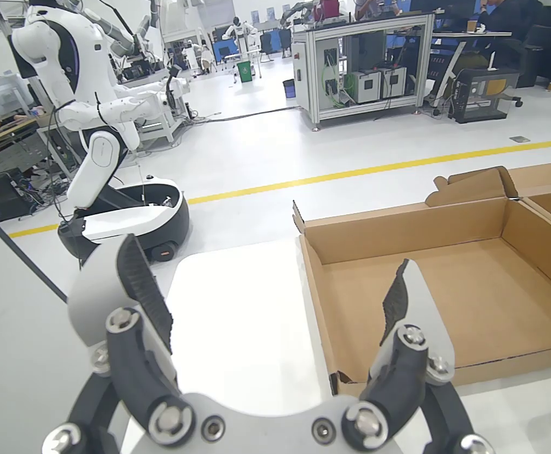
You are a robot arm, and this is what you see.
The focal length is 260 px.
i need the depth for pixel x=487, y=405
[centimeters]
22.6 cm
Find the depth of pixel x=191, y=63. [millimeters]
6848 mm
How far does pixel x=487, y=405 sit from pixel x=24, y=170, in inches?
161.2 in
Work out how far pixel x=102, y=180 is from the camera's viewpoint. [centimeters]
136.4 cm
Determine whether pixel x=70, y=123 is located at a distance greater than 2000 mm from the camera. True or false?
false
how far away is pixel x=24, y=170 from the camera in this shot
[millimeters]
2792 mm
